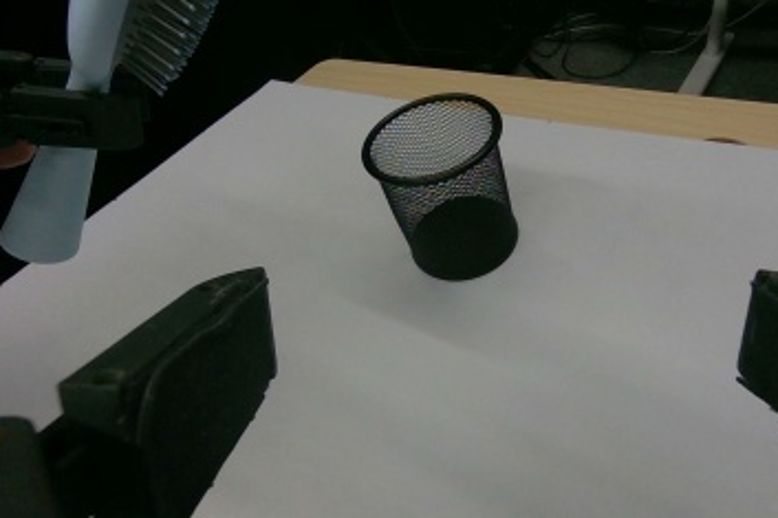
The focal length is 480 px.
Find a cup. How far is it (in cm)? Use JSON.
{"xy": [444, 188], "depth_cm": 27.9}
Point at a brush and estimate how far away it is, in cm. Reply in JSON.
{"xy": [98, 38], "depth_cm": 17.1}
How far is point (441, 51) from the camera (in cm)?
174.3
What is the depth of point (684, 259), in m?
0.315
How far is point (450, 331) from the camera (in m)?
0.317
